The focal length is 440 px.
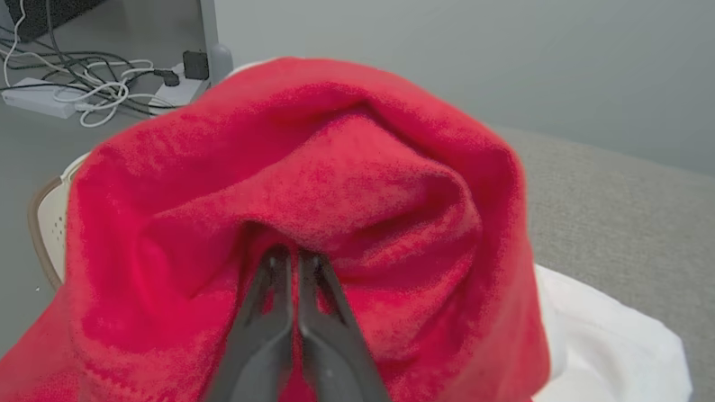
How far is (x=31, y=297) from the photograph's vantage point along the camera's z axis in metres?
0.635

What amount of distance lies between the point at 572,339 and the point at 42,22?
1611mm

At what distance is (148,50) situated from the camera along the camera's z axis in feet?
4.219

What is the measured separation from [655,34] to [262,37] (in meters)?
0.520

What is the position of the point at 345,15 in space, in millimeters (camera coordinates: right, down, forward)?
(-18, -263, 643)

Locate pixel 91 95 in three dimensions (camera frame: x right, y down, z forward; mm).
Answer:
(-628, -252, 993)

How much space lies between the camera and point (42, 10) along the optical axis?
1.248m

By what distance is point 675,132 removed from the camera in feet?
1.956

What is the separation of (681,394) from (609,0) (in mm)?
483

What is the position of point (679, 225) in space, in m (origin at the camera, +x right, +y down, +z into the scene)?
(0.193, 0.015, 0.283)

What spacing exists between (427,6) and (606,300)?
0.489m

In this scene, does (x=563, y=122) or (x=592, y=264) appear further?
(x=563, y=122)

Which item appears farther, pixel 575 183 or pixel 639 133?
pixel 639 133

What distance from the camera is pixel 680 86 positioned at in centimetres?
56.4

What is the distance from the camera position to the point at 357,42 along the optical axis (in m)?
0.663

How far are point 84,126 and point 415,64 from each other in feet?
2.545

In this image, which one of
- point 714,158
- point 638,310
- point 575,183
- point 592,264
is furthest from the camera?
point 714,158

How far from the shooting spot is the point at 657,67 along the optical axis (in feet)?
1.833

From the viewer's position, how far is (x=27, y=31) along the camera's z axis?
1213 millimetres

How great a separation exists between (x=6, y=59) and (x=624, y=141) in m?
1.441

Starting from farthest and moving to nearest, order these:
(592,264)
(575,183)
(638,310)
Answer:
(575,183)
(592,264)
(638,310)

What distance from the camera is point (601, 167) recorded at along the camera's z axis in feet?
1.088

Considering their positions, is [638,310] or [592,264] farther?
[592,264]
